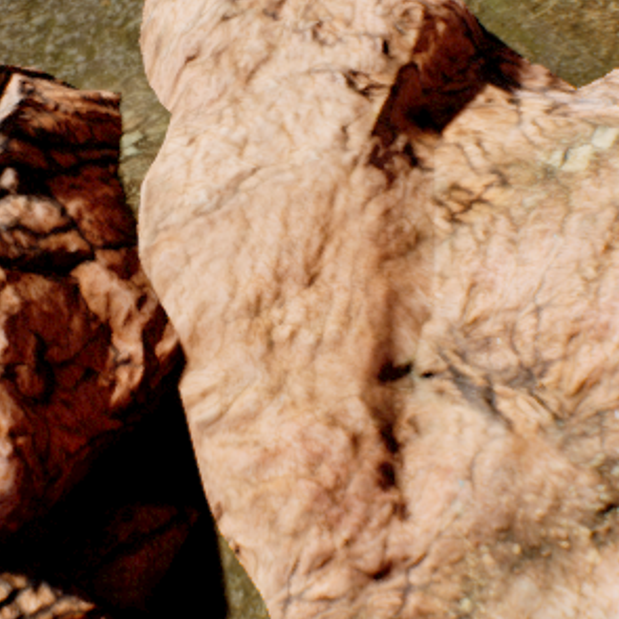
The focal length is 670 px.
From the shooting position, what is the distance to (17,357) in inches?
571

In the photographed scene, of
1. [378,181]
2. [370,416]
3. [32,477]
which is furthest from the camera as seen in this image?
[378,181]

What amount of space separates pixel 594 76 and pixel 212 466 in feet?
50.5

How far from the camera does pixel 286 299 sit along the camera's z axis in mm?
16534

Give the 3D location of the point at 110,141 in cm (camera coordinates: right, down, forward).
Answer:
(-629, -530, 2006)

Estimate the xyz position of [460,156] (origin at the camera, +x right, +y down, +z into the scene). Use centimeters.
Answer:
(372, -400, 1776)

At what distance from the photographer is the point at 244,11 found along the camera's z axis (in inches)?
782

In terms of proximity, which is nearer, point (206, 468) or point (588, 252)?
point (588, 252)

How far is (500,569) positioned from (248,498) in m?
4.97

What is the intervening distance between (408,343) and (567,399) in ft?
11.0

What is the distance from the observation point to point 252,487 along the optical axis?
15.8 m

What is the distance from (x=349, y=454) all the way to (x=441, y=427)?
202 cm

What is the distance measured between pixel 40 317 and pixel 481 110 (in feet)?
41.2

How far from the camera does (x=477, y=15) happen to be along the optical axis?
22.2 metres

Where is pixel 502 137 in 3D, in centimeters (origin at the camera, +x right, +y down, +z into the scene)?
(472, -445, 1769)

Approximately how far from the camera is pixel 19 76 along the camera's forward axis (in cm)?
1972

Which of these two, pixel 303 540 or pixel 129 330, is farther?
pixel 129 330

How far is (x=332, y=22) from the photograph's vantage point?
61.2 ft

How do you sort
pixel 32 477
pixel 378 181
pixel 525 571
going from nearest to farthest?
pixel 32 477 < pixel 525 571 < pixel 378 181

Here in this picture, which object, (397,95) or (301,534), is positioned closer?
(301,534)

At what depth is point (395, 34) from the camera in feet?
59.3

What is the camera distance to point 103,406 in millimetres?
15759

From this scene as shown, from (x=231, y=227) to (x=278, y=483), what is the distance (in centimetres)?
601
